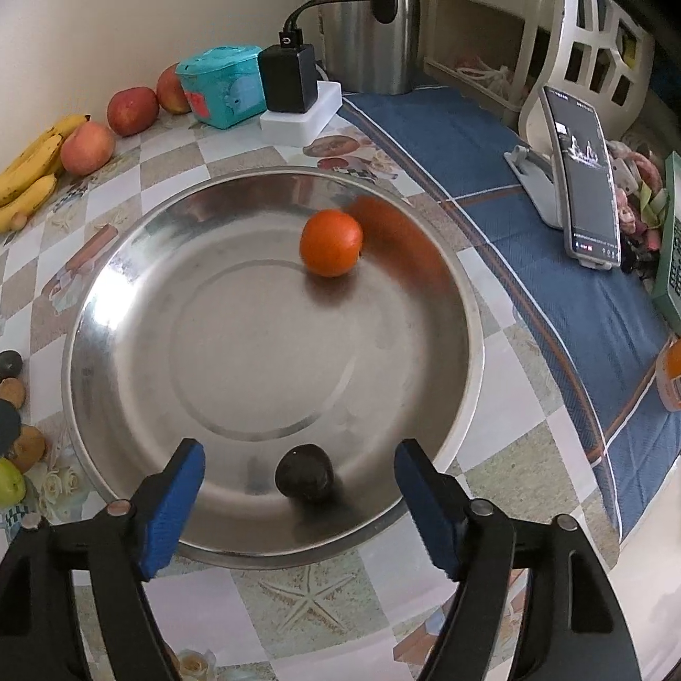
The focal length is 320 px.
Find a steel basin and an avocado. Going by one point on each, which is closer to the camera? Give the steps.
Steel basin: at (99, 294), depth ~ 17.8 cm
Avocado: at (303, 473), depth ~ 13.7 cm
Comparison: 13.7 < 17.8
Closer to the camera: avocado
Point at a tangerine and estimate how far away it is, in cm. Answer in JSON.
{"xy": [331, 242], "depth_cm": 17.0}
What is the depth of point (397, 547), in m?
0.136
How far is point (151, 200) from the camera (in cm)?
24.0
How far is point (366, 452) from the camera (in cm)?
15.5
